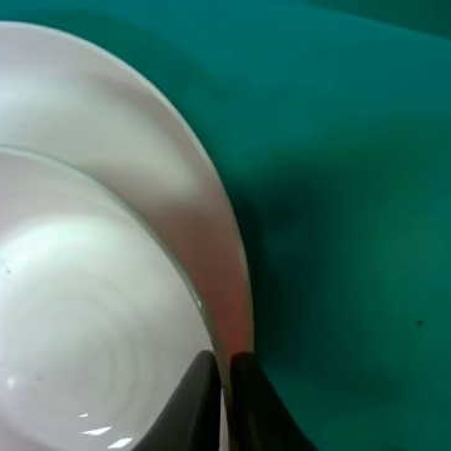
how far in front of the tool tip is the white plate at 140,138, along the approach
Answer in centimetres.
5.2

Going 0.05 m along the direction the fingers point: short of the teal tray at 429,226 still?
no

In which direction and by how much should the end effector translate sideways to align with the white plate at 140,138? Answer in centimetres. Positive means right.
-2.6

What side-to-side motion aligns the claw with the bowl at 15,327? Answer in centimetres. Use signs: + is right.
-6.6

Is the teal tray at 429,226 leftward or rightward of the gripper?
right

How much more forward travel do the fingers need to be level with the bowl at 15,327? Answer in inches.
1.2

